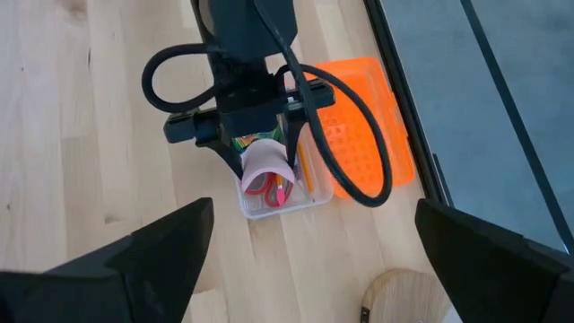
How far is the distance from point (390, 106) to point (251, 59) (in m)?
0.330

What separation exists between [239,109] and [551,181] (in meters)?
1.982

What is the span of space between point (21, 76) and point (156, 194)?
26.3cm

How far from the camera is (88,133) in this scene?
0.414 metres

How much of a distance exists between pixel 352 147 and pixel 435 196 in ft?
0.505

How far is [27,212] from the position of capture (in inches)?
14.88

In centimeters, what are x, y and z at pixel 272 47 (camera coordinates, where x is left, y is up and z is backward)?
(0.9, 8.4, -21.4)

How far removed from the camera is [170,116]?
12.06 inches

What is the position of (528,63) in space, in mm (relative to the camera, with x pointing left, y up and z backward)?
(-1456, 584, -1718)

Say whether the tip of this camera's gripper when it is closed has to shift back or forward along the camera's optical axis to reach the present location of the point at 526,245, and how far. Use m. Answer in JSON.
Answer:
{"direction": "back", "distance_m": 0.041}

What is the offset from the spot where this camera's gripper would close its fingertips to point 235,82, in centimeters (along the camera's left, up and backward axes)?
(5.5, 8.9, -15.5)

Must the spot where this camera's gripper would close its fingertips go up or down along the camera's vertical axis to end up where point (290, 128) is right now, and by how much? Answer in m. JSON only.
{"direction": "up", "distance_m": 0.054}

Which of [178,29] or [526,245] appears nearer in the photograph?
[526,245]

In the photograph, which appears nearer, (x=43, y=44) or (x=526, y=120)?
(x=43, y=44)

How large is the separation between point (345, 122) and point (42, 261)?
466 mm

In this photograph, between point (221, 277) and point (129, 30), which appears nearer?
point (221, 277)

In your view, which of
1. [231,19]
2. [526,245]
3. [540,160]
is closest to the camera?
[526,245]

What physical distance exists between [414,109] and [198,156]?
363 millimetres

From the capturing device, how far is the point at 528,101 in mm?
1651

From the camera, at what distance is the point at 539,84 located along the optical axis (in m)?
1.693

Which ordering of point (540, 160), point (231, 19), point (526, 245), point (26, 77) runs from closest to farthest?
point (526, 245), point (231, 19), point (26, 77), point (540, 160)

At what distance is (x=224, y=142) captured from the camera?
1.040ft

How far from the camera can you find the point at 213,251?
0.403 m

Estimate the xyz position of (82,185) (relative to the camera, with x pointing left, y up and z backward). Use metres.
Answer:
(0.276, -0.033, -0.396)

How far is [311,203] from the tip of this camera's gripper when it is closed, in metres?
0.323

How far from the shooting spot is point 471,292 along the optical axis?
79mm

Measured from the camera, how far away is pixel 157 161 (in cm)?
42.1
